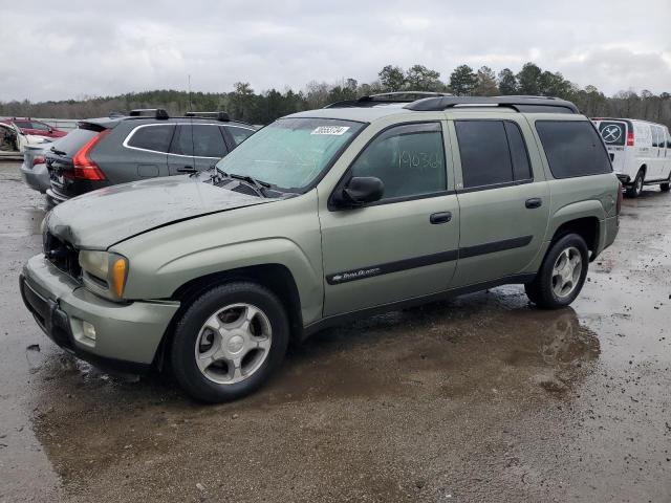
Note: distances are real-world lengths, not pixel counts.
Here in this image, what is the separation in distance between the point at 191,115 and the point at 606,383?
6.38 m

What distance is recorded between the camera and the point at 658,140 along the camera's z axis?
50.9ft

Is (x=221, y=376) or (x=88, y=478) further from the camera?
(x=221, y=376)

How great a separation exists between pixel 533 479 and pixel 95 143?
6.24m

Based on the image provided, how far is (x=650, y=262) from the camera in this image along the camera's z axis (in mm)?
7668

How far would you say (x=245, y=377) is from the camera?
3641mm

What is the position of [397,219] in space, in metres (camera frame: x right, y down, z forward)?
(0.43, -0.22, 4.08)

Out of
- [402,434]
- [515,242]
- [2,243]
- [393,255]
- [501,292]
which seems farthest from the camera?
[2,243]

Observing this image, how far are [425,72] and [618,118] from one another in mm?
30450

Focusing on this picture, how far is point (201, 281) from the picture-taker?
3398mm

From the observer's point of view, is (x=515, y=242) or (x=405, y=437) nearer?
(x=405, y=437)

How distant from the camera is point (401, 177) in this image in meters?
4.21

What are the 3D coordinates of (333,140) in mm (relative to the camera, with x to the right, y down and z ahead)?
(-11, -773, 4109)

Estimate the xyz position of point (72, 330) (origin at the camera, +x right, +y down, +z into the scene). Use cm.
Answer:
(-146, 44, 326)

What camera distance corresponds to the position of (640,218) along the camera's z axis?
11.4 meters

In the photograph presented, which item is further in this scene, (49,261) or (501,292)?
(501,292)

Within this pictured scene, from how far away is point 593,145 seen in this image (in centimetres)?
560

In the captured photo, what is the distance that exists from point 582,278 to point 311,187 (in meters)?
3.19

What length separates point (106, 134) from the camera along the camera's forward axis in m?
7.24

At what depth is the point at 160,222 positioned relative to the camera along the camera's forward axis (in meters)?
3.39

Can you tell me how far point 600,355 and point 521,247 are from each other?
41.1 inches

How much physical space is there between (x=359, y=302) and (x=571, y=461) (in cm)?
164

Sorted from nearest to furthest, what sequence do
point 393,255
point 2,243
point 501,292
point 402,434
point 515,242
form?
1. point 402,434
2. point 393,255
3. point 515,242
4. point 501,292
5. point 2,243
